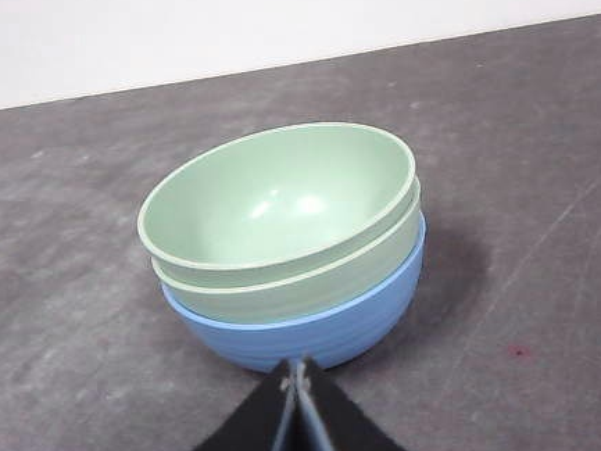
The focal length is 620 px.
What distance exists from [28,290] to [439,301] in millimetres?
291

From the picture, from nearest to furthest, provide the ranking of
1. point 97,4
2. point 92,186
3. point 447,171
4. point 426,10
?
point 447,171 → point 92,186 → point 426,10 → point 97,4

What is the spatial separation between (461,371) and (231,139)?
15.38 inches

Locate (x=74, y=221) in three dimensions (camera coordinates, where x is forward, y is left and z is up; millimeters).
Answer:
(534, 193, 3)

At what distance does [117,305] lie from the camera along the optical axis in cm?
40.5

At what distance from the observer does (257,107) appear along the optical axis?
2.252ft

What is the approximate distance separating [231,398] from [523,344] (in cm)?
14.4

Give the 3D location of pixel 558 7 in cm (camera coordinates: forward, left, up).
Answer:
(70.0, -28.1, 23.7)

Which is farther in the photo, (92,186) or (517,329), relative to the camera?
(92,186)

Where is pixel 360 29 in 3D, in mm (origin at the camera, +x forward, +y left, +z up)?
(758, -71, 233)

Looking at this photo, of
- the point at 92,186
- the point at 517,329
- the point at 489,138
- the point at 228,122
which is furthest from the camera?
the point at 228,122

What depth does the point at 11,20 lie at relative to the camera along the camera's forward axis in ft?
2.760

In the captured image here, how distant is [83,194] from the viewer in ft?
1.899

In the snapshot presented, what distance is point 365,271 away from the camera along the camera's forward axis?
0.865 ft

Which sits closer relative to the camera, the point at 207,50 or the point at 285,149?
the point at 285,149

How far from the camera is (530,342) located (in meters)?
0.297

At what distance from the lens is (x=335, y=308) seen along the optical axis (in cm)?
26.4

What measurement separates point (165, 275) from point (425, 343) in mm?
133

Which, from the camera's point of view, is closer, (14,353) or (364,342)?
(364,342)

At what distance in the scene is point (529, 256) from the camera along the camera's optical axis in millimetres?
354

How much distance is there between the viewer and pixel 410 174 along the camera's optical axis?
0.281 metres

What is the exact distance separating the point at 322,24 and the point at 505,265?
0.496m

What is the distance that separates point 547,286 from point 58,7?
72.9cm
